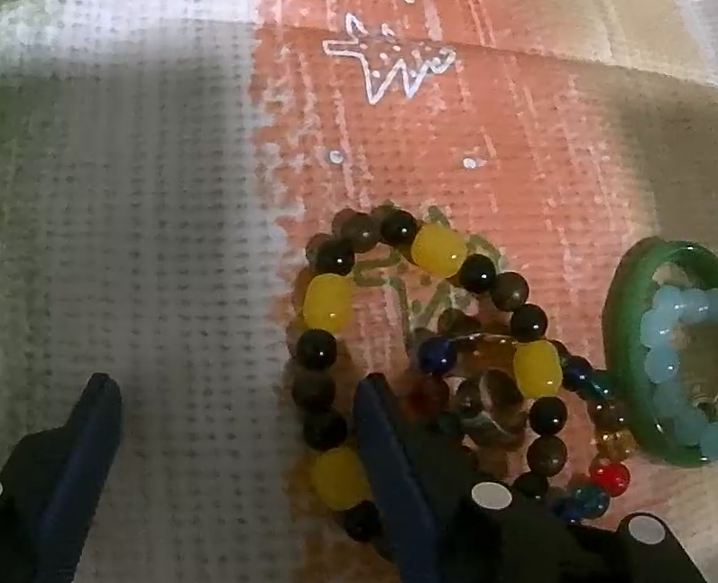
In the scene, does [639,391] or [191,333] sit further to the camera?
[639,391]

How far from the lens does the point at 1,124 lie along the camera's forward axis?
12.2 cm

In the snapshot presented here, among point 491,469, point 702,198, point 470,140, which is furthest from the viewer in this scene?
point 702,198

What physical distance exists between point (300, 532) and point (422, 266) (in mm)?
70

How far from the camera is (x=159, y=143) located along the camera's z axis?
133 millimetres

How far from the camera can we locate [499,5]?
179 mm

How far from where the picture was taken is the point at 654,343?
0.15m

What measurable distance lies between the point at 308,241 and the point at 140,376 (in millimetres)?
52

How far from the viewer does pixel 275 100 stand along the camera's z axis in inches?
5.70

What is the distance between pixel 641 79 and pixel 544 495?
158mm

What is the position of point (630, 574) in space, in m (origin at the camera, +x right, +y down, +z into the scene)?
(0.042, 0.041, 0.067)

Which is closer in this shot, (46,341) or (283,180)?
(46,341)

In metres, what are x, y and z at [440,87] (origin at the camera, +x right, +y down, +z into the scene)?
(0.027, -0.061, 0.161)

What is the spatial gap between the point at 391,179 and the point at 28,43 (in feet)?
0.36

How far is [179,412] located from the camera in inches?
4.59

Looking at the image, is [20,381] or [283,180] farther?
[283,180]

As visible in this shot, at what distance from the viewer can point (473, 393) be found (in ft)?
0.43

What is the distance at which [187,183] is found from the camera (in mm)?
132

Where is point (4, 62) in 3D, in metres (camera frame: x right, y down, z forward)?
(-0.096, -0.064, 0.122)

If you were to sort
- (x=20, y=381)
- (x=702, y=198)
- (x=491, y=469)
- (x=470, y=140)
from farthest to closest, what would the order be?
1. (x=702, y=198)
2. (x=470, y=140)
3. (x=491, y=469)
4. (x=20, y=381)

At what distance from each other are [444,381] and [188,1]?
0.13m

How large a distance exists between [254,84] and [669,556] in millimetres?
146

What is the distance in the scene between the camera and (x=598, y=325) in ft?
0.50
